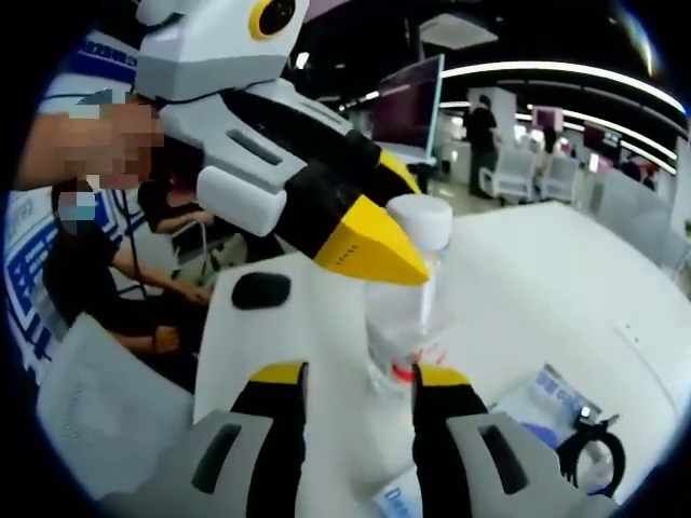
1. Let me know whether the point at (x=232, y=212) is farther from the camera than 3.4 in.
nope
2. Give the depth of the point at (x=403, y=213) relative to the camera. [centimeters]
The point at (x=403, y=213) sits about 9.4 cm away.
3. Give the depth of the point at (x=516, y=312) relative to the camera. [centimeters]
25.0 cm from the camera.
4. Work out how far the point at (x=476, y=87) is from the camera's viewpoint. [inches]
It's 130.6 in away.
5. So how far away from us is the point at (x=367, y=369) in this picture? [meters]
Depth: 0.217 m.
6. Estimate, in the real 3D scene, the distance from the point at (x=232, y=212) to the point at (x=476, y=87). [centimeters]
approx 561.5 cm
